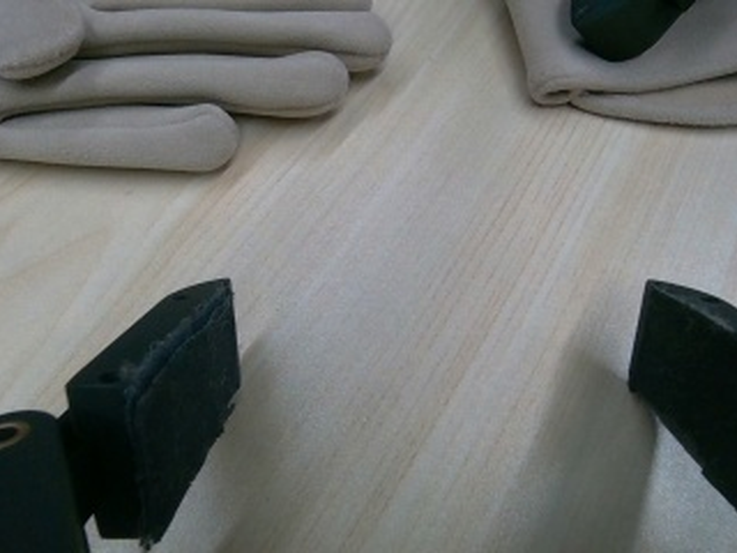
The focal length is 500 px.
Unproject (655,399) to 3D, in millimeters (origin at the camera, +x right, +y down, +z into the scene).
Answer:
(52, 22, 88)

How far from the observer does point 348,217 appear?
124 millimetres

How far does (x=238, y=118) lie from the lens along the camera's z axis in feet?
0.463

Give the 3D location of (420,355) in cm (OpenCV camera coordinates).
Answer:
(1.1, 1.7, 10.7)

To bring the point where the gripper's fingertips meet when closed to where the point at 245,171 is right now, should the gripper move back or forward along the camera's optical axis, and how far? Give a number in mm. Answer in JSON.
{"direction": "forward", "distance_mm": 19}

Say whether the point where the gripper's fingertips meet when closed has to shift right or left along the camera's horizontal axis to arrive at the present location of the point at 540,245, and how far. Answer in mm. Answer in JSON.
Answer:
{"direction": "right", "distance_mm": 26}

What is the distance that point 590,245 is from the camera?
4.65 inches

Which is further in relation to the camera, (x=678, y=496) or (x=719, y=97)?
(x=719, y=97)

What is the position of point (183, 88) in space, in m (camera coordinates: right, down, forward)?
(-0.047, -0.048, 0.129)

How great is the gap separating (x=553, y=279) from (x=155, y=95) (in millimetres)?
109

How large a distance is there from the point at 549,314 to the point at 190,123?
0.321 ft

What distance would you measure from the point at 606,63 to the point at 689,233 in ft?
0.174

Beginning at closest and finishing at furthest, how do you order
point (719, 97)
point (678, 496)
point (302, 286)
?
point (678, 496) < point (302, 286) < point (719, 97)

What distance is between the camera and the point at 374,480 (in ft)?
0.313

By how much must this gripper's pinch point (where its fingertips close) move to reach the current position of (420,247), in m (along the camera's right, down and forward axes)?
(-0.002, -0.014, 0.006)

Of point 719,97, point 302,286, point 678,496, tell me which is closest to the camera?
point 678,496

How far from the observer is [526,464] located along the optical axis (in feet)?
0.313

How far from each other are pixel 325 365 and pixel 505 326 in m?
0.040

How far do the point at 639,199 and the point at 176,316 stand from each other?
112 mm

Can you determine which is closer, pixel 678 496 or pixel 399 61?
pixel 678 496

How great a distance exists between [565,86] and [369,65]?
0.054 m

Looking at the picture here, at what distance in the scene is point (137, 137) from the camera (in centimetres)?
12.6

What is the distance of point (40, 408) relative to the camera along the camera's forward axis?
0.342 ft

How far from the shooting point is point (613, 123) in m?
0.136

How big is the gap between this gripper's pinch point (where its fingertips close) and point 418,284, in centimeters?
0.7

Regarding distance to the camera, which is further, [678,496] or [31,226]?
[31,226]

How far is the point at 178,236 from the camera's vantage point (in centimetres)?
12.3
